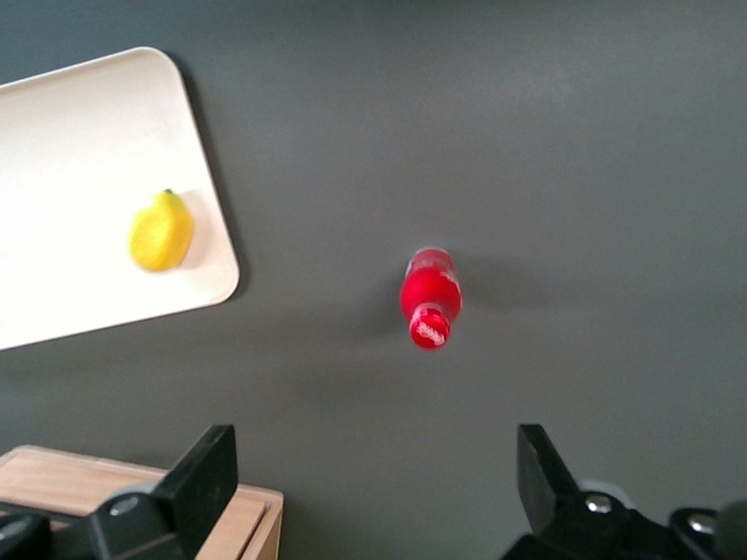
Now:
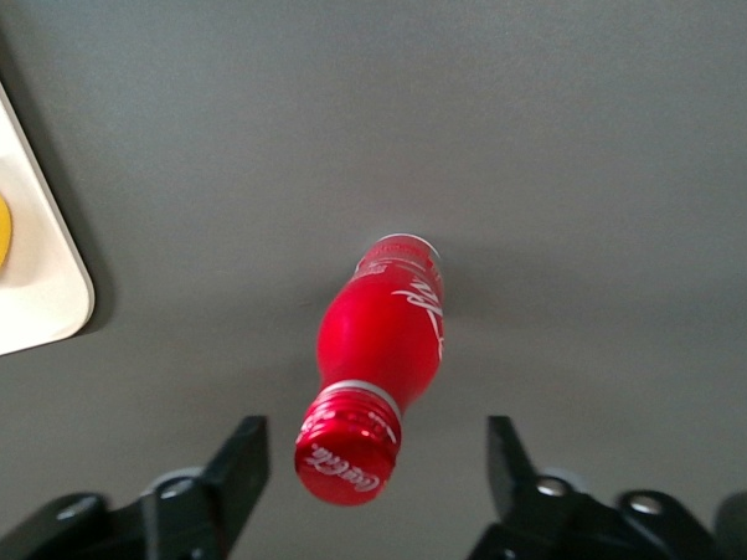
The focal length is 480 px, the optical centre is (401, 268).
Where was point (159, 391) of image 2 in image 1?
[272, 339]
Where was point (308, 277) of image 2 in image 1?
[374, 270]
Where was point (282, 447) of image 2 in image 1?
[348, 378]
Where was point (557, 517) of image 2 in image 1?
on the gripper
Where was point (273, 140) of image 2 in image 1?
[360, 188]
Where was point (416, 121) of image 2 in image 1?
[444, 181]
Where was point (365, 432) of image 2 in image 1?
[441, 315]
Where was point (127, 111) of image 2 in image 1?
[273, 166]
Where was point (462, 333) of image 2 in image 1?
[465, 308]
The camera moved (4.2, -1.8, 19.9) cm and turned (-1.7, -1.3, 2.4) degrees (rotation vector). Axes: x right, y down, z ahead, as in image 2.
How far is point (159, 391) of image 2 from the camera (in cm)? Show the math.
In image 1: (272, 339)
Lens distortion: small
With the camera's turn undone = (272, 339) rotated by (1.7, 1.3, -2.4) degrees = (287, 329)
Shift in x = 287 - 159 = 128 px
Pixels from centre = 287 - 401 = -114 px
Depth = (focal length * move right - pixels from centre * move ahead) / shift = (480 * 4.2 - (-114) * 19.9) / 128 = (2016 - (-2268.6)) / 128 = 4284.6 / 128 = 33.5 cm
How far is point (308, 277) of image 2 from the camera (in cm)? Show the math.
In image 1: (374, 270)
Lens distortion: small
With the camera's turn undone = (374, 270) rotated by (1.7, 1.3, -2.4) degrees = (385, 257)
Shift in x = 385 - 308 = 77 px
Pixels from centre = 385 - 401 = -16 px
Depth = (focal length * move right - pixels from centre * move ahead) / shift = (480 * 4.2 - (-16) * 19.9) / 77 = (2016 - (-318.4)) / 77 = 2334.4 / 77 = 30.3 cm
